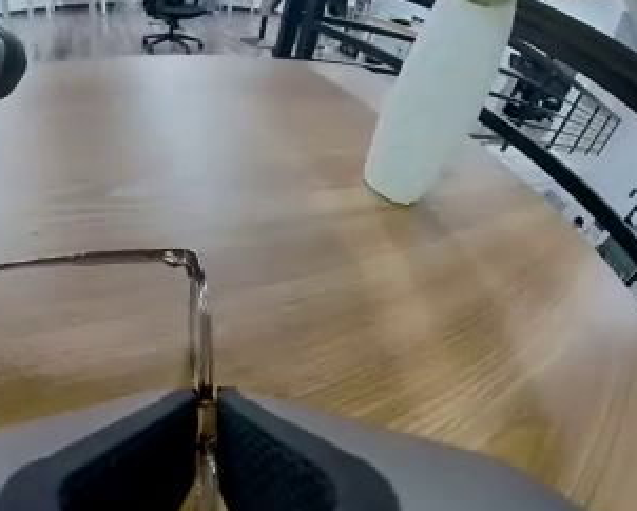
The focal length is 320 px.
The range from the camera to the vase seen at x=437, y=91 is 235 millimeters.
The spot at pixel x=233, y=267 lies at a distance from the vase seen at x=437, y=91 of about 202 millimeters.
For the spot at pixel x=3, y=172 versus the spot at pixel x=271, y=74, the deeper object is the spot at pixel x=271, y=74.
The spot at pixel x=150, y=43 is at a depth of 2523 millimeters.
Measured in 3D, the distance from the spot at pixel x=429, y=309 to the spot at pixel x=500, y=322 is 69 millimeters.
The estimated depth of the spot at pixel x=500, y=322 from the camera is 248 millimeters.
